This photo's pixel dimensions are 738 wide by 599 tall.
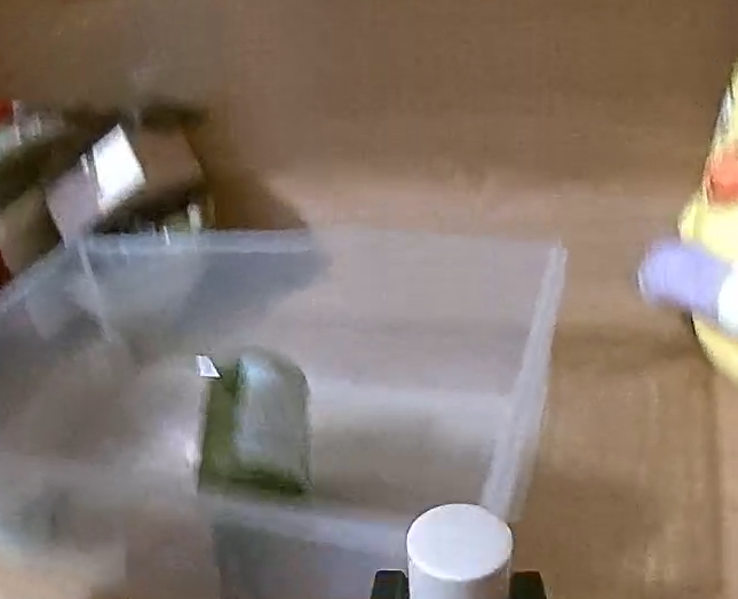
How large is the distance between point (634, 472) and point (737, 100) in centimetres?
16.8

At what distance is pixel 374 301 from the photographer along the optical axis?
1.045 ft

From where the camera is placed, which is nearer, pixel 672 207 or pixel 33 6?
pixel 672 207

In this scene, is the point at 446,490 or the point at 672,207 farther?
the point at 672,207

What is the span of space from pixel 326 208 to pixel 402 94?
0.292ft

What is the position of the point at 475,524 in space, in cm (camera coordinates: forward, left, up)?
(9.5, -1.5, -3.2)

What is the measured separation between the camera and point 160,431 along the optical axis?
13.07 inches

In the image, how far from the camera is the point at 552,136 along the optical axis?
386 mm

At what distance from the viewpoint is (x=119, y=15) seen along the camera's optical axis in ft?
1.367

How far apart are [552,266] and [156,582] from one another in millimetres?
184

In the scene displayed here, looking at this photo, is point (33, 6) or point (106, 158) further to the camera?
point (33, 6)

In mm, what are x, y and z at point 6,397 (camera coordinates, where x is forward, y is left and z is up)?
(309, 177, -40)

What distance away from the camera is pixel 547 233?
41.3 centimetres

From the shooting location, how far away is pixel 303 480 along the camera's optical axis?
0.252 metres

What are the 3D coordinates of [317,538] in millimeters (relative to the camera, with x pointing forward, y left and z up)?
(168, 14, -59)

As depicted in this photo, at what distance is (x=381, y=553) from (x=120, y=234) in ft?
1.024

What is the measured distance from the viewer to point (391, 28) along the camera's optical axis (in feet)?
1.253

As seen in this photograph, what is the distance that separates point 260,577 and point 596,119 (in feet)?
0.991

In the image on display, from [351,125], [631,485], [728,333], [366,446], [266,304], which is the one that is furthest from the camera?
[351,125]

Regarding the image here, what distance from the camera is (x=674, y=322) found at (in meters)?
0.354

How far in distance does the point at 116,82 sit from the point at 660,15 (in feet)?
1.103

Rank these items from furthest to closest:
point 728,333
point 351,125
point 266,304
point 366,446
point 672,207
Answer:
point 351,125 → point 672,207 → point 266,304 → point 366,446 → point 728,333

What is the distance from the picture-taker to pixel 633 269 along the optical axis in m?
0.406
